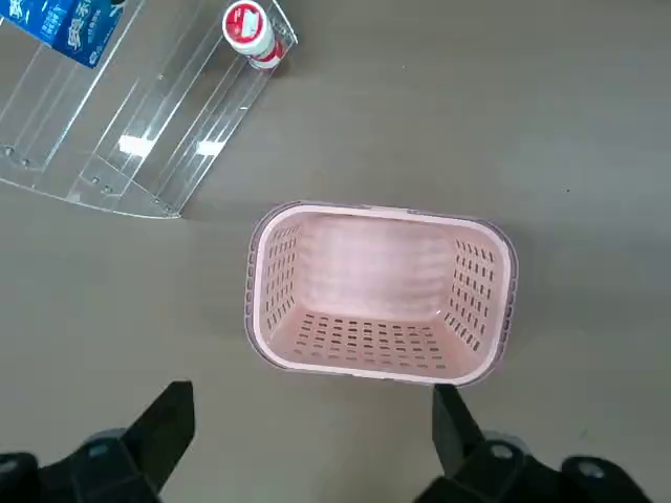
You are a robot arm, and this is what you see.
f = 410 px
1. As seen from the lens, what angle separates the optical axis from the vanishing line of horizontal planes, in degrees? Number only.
81
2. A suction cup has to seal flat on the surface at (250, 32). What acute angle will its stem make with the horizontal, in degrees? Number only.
88
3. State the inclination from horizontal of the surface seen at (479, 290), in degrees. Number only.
85
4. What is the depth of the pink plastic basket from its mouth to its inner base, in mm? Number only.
171
